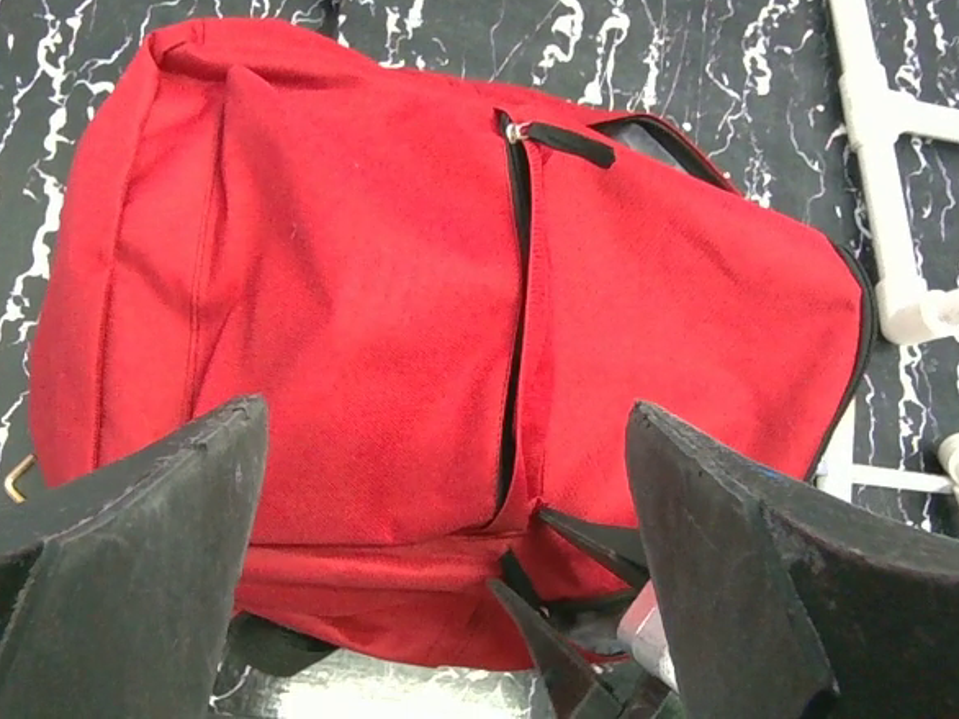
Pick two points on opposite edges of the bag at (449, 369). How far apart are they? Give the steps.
Real span ≈ 41.3 cm
Opposite edges: (52, 268), (815, 463)
Apparent span = sqrt((815 - 52)^2 + (463 - 268)^2) = 788 px
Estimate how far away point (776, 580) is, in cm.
8.0
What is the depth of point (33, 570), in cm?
6.7
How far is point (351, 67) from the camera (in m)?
0.375
